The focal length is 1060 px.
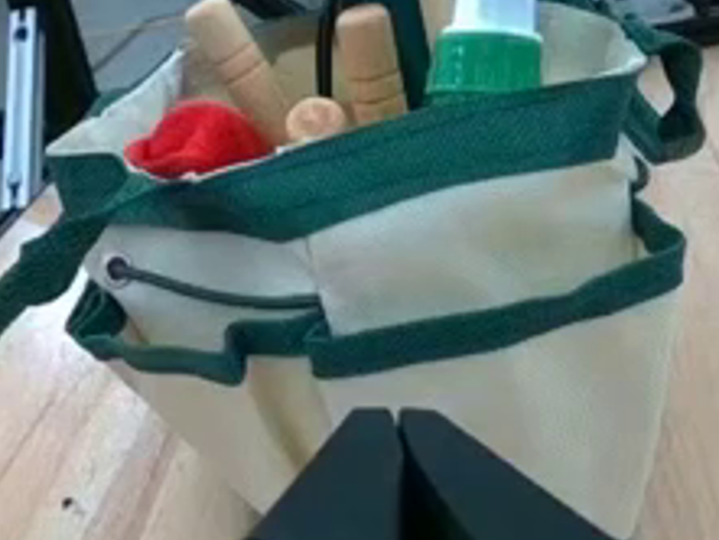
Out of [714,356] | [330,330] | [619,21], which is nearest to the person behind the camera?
[330,330]

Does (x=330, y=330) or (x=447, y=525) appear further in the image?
(x=330, y=330)

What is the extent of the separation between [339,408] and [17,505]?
19.6 centimetres

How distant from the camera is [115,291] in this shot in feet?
0.919

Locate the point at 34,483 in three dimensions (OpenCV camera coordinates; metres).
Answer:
(-0.128, 0.083, 0.401)

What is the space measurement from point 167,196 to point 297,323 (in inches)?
1.76

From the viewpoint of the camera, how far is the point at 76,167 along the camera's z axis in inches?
10.90

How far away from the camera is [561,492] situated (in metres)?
0.283

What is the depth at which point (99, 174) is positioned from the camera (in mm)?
274

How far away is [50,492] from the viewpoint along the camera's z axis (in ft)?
1.287

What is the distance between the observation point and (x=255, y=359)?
24.8 centimetres

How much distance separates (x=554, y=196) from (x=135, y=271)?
0.108 metres

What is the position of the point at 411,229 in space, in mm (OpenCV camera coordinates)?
(12, -10, 249)

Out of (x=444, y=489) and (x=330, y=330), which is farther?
(x=330, y=330)

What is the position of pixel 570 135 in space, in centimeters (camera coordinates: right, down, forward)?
(5.1, -3.3, 25.9)

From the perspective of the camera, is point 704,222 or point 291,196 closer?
point 291,196

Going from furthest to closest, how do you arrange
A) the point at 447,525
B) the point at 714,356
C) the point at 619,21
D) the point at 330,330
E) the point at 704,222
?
the point at 704,222
the point at 714,356
the point at 619,21
the point at 330,330
the point at 447,525

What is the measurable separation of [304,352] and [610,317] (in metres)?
0.079

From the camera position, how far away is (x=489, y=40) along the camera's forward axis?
0.889ft

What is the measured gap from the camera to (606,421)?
0.921ft

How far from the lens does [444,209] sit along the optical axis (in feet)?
0.826

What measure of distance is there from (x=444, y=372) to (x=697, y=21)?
522 mm

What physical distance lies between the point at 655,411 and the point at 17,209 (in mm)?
515
